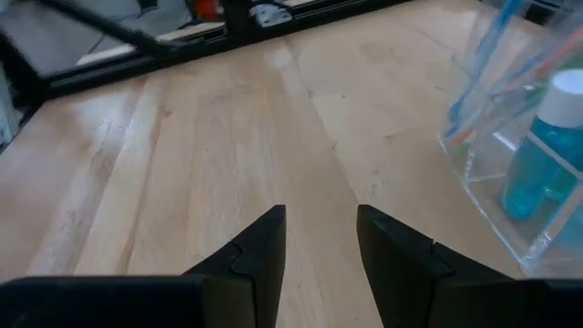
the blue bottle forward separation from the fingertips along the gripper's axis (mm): 55
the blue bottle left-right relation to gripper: right
